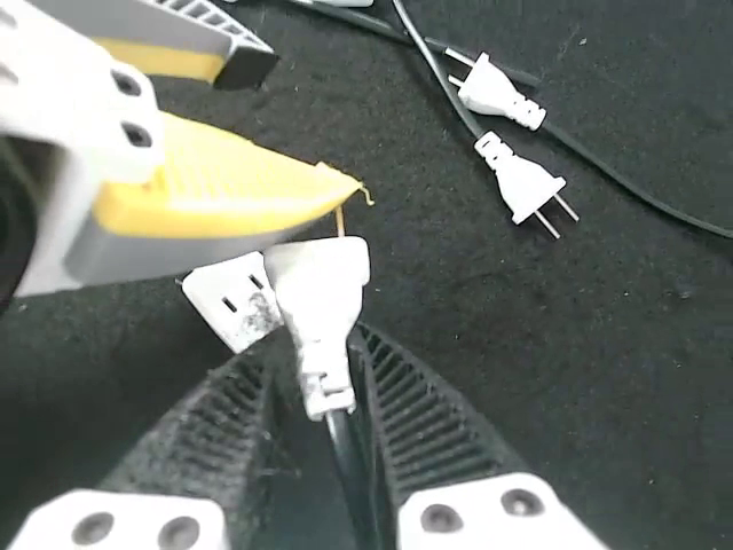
Operator: ok so the point at <589, 464> and the point at <259, 53>, which one is further away from the camera in this shot
[A] the point at <589, 464> [B] the point at <259, 53>
Robot: [A]
Operator: the depth at the point at <621, 455>?
[A] 7.2 cm [B] 11.9 cm [C] 19.6 cm [D] 32.3 cm
Robot: [C]
Operator: Give me the depth of the point at <54, 198>.
[A] 7.5 cm [B] 15.7 cm
Robot: [A]
Operator: Depth reading at the point at <48, 334>?
[A] 2.6 cm [B] 17.9 cm [C] 4.9 cm [D] 9.4 cm
Robot: [B]
Operator: please estimate depth for the point at <510, 290>
[A] 10.7 cm [B] 21.0 cm [C] 41.0 cm
Robot: [B]
